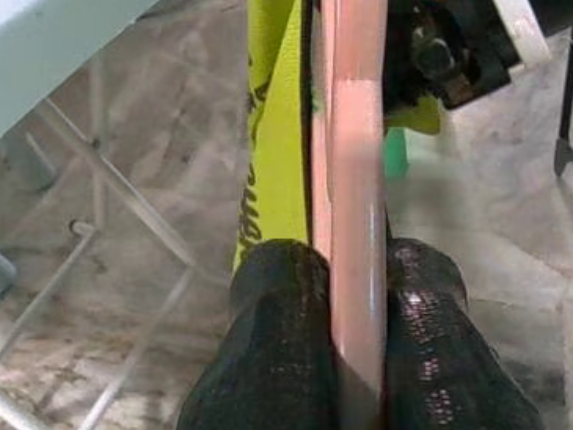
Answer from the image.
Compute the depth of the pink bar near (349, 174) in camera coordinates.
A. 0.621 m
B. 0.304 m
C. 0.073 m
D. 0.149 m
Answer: C.
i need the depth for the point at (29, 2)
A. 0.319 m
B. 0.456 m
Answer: A.
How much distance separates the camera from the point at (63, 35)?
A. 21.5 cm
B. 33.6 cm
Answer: B.
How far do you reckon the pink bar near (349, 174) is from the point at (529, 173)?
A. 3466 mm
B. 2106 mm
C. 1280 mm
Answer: C.
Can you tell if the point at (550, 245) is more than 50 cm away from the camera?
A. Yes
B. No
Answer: A.
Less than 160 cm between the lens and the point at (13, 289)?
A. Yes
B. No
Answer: A.
